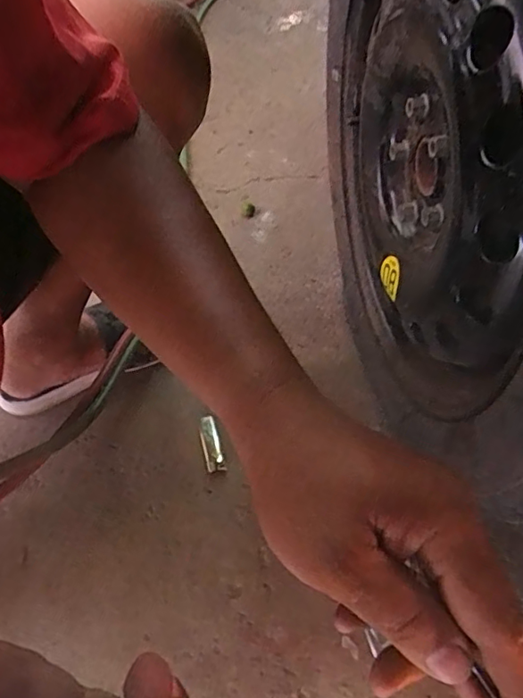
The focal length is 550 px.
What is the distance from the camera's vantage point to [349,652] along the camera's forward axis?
592 mm

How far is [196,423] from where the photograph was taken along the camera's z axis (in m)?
0.740

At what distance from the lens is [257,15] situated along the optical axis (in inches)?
49.36

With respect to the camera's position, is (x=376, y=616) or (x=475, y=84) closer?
(x=376, y=616)

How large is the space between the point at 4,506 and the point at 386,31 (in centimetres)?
67.4

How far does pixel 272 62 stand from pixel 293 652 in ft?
3.705

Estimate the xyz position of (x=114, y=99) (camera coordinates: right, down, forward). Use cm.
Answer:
(-8.1, -13.8, 30.3)

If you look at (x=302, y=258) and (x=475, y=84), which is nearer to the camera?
(x=475, y=84)

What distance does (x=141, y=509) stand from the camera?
2.255 feet

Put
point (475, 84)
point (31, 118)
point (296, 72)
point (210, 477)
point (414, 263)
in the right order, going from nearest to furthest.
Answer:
point (31, 118)
point (475, 84)
point (414, 263)
point (210, 477)
point (296, 72)

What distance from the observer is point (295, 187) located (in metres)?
0.964

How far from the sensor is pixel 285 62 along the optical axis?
1.176 meters

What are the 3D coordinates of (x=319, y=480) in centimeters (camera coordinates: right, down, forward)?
(2.4, 5.4, 22.4)

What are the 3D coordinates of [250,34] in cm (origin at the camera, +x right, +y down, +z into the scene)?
(-2.6, -72.2, 125.3)

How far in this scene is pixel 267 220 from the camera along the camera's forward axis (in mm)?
948

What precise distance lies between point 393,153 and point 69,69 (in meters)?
0.405

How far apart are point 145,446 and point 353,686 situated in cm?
37.2

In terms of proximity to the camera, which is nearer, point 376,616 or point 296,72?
point 376,616

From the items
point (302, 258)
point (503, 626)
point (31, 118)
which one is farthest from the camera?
point (302, 258)

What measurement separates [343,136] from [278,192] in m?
0.243

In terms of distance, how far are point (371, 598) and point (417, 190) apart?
46.3cm

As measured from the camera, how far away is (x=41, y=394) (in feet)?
2.427

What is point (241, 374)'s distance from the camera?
267 mm
